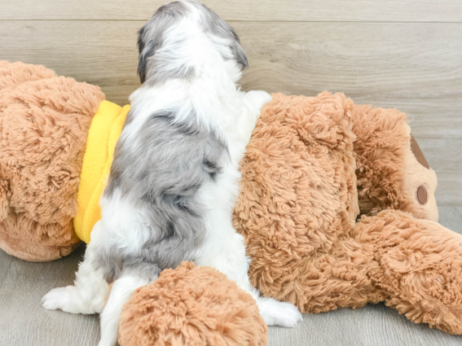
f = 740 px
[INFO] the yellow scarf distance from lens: 66.9 cm
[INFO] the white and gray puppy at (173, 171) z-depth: 60.5 cm
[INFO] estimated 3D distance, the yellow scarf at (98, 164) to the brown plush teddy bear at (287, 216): 17.6 cm
